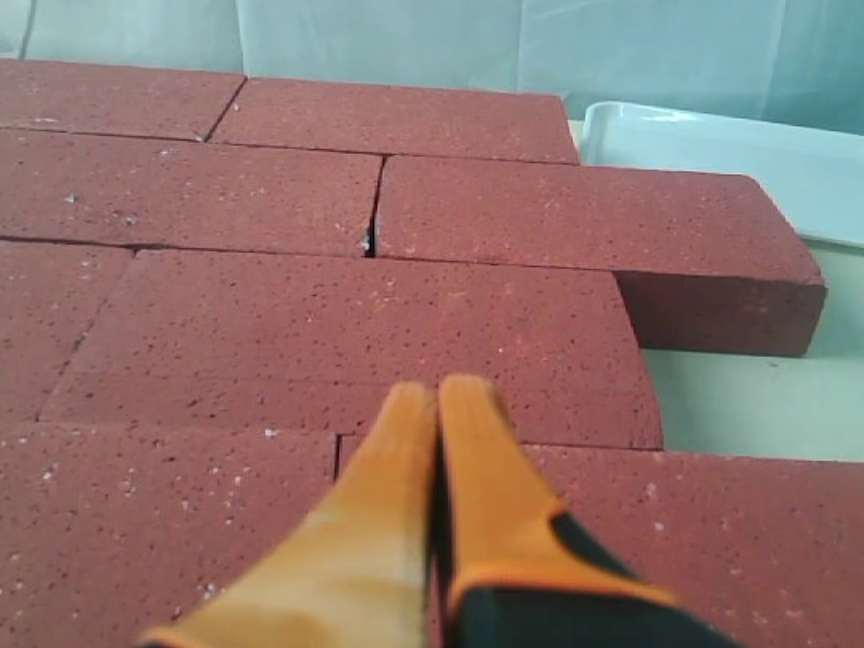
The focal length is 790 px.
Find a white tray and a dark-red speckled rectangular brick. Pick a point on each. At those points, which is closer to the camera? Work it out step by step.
White tray: pixel (844, 188), depth ≈ 61.4 cm
Dark-red speckled rectangular brick: pixel (276, 112), depth ≈ 54.6 cm
Comparison: 54.6 < 61.4
Answer: dark-red speckled rectangular brick
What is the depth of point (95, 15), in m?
0.723
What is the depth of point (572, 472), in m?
0.286
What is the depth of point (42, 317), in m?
0.343
